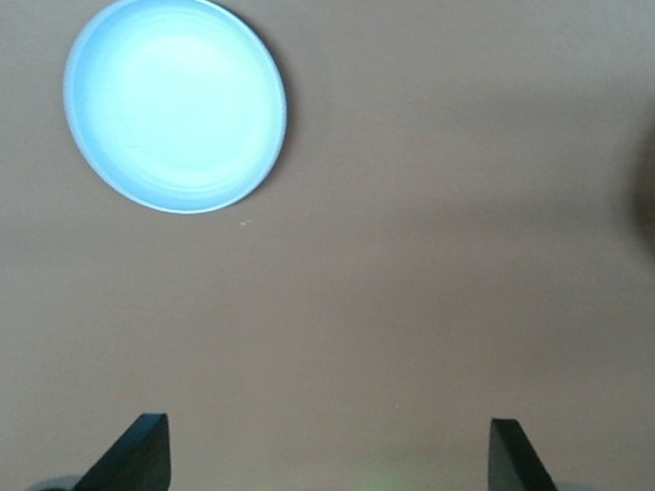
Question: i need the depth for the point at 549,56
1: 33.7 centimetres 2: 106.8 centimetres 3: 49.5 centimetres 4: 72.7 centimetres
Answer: 3

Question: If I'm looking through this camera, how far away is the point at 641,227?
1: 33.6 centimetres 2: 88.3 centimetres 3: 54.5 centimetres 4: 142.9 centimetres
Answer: 3

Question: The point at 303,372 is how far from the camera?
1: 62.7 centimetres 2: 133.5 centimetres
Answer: 1

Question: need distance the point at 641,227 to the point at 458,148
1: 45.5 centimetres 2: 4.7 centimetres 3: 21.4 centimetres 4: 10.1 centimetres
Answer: 3

